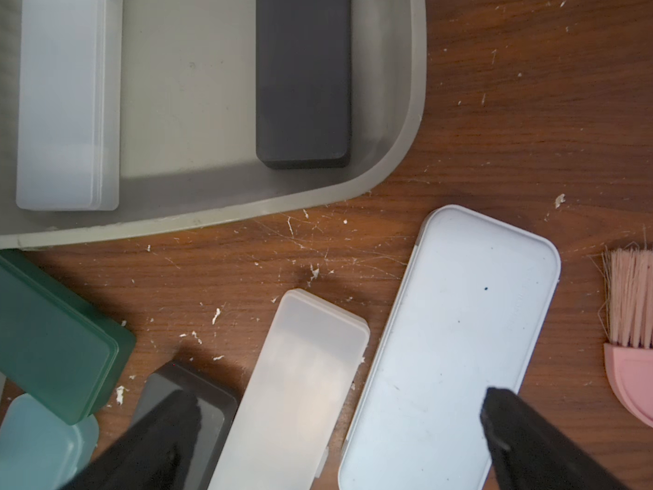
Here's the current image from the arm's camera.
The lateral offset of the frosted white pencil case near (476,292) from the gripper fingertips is ten centimetres right.
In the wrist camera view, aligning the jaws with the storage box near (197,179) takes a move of eleven centimetres left and one centimetre up.
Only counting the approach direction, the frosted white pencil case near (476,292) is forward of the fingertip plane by eleven centimetres.
